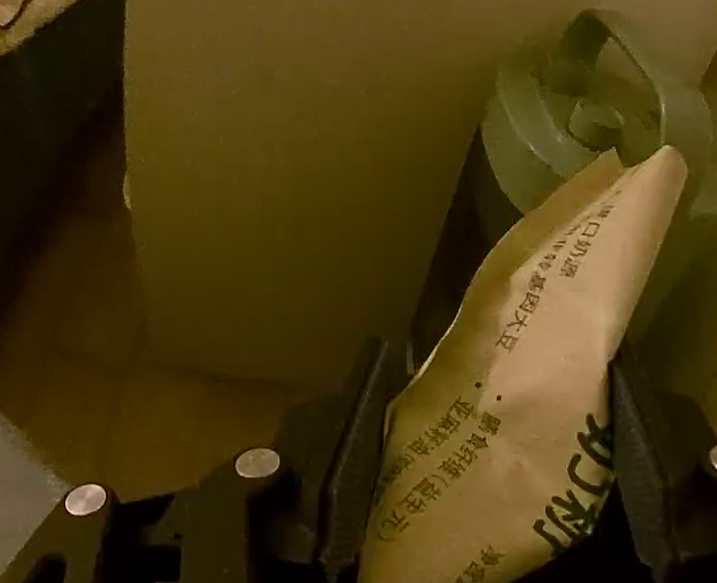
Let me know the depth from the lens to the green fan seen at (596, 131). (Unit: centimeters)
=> 36
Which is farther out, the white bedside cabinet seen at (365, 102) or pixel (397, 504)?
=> white bedside cabinet seen at (365, 102)
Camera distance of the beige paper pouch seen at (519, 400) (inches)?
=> 4
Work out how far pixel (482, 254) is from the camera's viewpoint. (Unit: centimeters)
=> 45
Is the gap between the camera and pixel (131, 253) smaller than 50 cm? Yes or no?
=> no
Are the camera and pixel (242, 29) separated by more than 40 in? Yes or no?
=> no
